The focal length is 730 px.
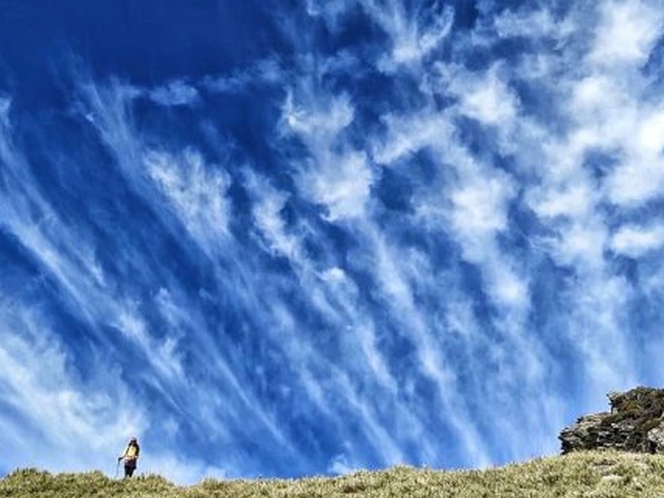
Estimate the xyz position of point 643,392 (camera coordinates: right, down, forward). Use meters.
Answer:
(17.42, 8.05, 42.22)

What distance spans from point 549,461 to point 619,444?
814 inches

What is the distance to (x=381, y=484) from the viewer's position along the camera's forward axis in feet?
65.7

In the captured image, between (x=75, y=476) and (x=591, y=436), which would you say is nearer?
(x=75, y=476)

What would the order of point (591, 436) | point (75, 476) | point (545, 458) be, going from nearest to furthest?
point (545, 458), point (75, 476), point (591, 436)

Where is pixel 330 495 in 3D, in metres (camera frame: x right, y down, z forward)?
(-0.06, 6.21, 18.69)

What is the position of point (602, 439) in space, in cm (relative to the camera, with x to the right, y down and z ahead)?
(1446, 1018, 4028)

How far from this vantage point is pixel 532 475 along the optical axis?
19.5 metres

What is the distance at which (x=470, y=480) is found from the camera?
1987 cm

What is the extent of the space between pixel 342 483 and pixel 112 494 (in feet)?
27.7

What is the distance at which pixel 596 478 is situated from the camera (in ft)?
61.8

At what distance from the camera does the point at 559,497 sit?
17218 mm

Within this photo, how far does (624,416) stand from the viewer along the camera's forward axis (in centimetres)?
4096

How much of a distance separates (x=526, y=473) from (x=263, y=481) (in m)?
7.44

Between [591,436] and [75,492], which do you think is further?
[591,436]

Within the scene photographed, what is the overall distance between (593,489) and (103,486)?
16200 millimetres

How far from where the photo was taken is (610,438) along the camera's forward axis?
40.0m

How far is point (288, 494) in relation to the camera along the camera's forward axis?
1888 cm

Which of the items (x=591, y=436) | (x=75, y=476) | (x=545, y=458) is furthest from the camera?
(x=591, y=436)

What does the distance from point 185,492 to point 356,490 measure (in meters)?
4.74

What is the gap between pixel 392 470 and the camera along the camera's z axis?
2193 cm

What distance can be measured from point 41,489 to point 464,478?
14820 millimetres
